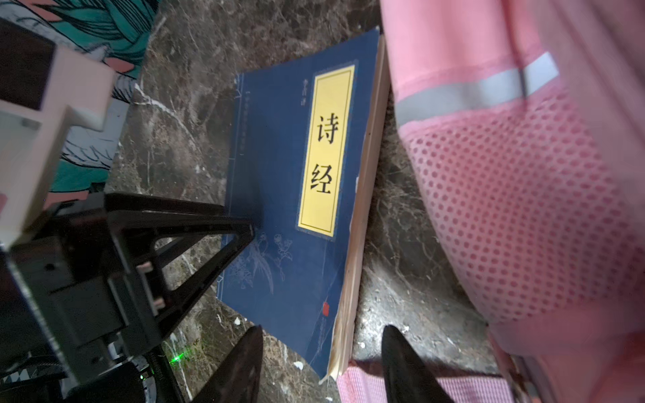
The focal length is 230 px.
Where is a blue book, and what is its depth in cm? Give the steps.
Location: (310, 114)
Opposite edges: (276, 337), (317, 54)
Apparent size = √((317 − 276)² + (337 − 54)²) = 286 px
True size ≈ 18.5 cm
Distance from the camera = focal length × true size / apparent size = 230 × 18.5 / 286 = 14.9 cm
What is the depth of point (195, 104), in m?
0.236
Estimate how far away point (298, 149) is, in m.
0.154
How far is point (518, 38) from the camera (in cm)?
8.1
